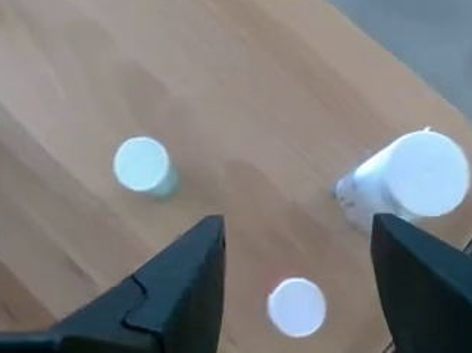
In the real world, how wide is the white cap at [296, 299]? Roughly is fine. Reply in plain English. It measures about 1 inch.
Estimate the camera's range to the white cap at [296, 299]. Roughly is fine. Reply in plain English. Depth: 9 inches.
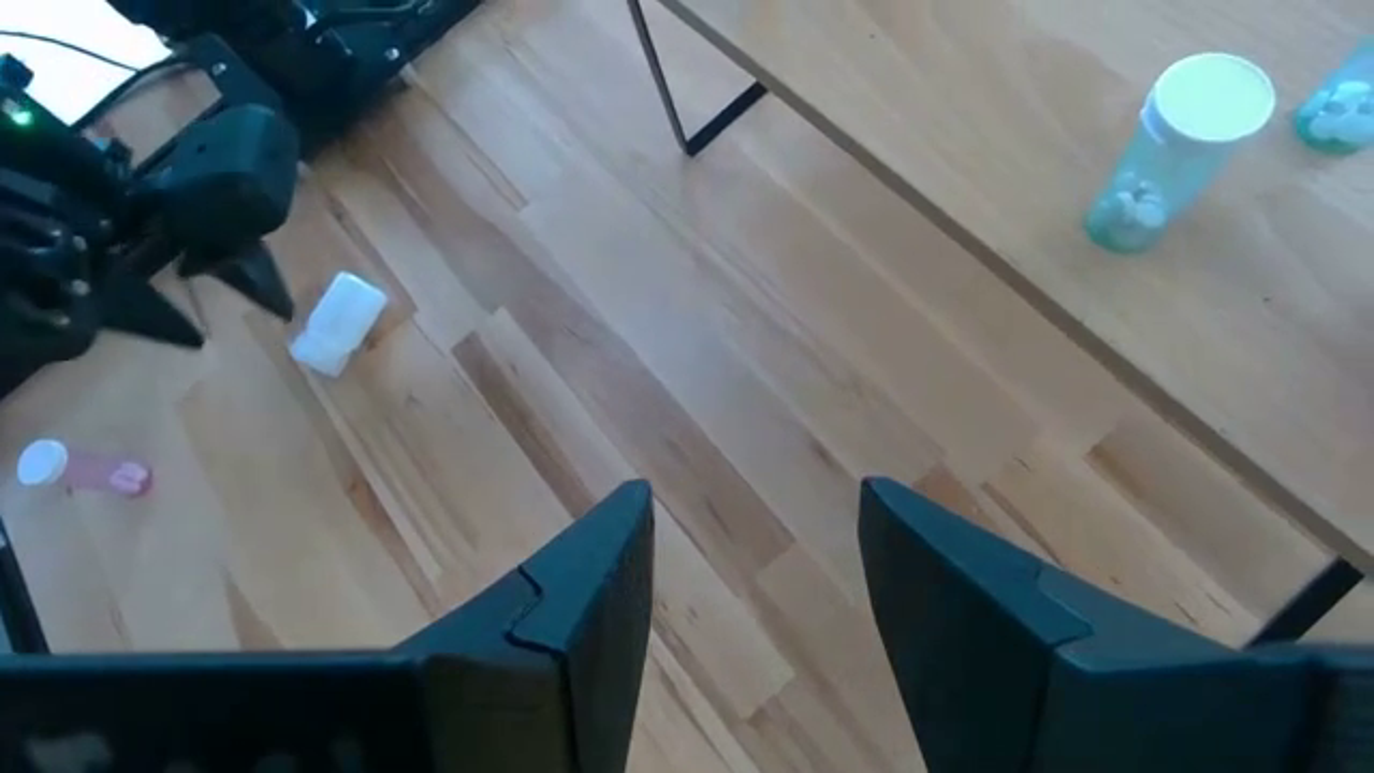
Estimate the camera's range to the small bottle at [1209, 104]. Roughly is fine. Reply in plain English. Depth: 7 inches.
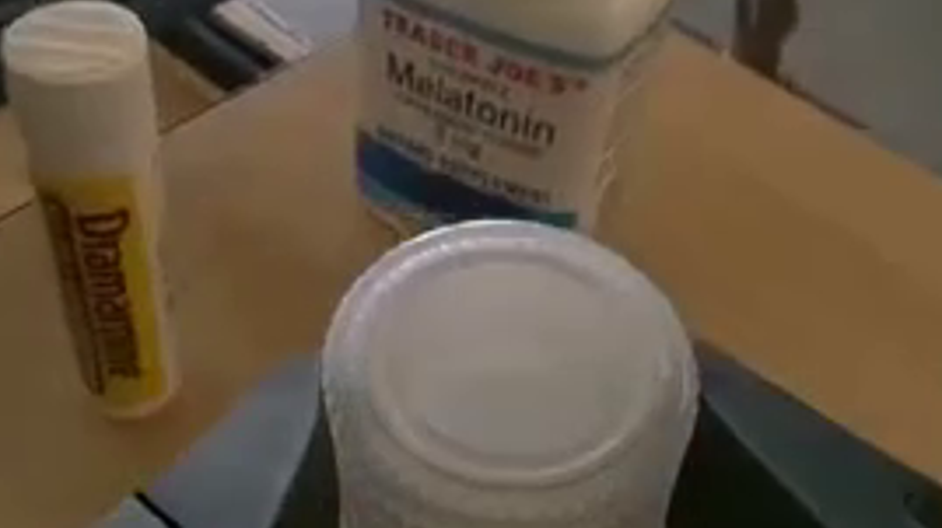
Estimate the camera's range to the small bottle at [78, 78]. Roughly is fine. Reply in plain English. Depth: 6 inches.
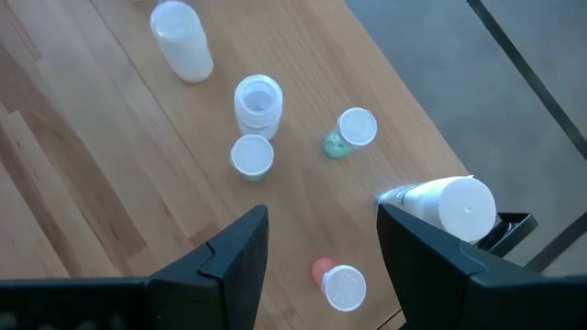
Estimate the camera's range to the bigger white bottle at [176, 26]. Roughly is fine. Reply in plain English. Depth: 8 inches.
